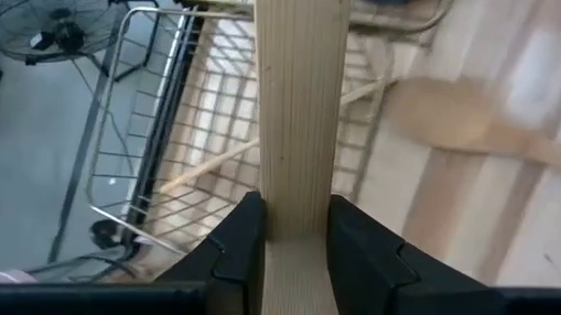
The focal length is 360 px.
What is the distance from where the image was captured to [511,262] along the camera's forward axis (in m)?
0.321

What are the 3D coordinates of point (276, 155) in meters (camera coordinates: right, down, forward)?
(-0.001, 0.000, 0.094)

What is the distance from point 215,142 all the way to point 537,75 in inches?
13.61

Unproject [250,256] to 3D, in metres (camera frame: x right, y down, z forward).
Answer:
(-0.006, 0.019, 0.069)

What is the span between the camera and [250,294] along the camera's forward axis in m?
0.070

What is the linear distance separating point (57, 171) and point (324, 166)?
2210 mm

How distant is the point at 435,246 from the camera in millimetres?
347

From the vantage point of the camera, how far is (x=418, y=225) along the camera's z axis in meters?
0.355

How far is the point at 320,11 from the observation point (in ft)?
0.262

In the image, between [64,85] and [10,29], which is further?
[64,85]

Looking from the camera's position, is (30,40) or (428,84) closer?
(428,84)

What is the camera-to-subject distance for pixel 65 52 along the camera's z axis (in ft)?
4.524

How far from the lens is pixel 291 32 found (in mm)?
82

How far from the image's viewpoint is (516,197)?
0.323 m

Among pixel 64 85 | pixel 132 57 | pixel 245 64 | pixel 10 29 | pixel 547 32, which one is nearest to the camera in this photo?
pixel 547 32

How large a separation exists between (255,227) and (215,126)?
0.396 meters

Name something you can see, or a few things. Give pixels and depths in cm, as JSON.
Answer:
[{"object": "flat wooden spatula", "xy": [300, 97], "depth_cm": 8.8}]

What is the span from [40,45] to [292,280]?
157.1cm
